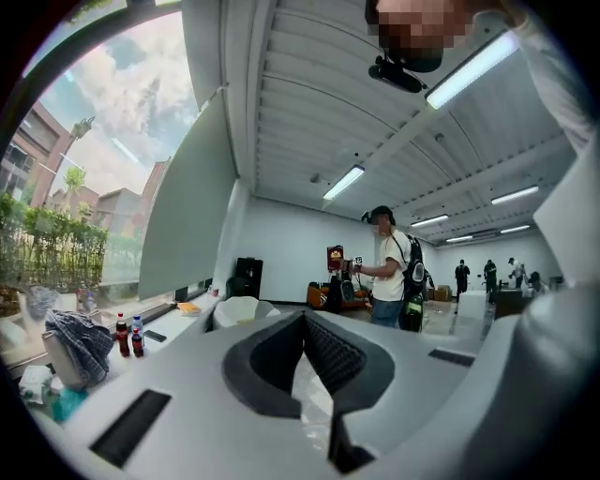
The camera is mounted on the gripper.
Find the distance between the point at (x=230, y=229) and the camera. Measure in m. 2.33 meters
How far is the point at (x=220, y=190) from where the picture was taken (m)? 1.80 meters
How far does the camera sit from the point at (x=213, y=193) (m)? 1.57 meters
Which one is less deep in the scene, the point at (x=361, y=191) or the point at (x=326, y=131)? The point at (x=326, y=131)
